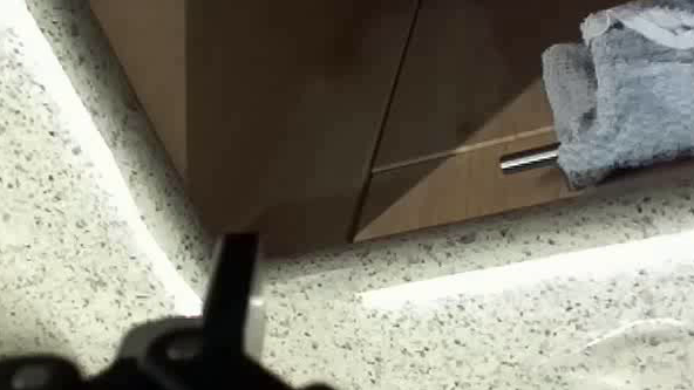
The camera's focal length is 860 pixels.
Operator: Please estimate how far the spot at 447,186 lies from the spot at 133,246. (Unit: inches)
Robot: 8.0 inches
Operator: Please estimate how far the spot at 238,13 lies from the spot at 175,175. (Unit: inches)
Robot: 8.3 inches
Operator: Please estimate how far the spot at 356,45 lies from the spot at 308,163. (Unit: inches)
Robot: 9.2 inches
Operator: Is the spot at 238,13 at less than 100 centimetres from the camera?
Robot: yes
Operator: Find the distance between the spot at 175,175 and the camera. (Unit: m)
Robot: 0.493 metres
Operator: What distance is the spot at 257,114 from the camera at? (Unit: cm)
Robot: 64.8 centimetres
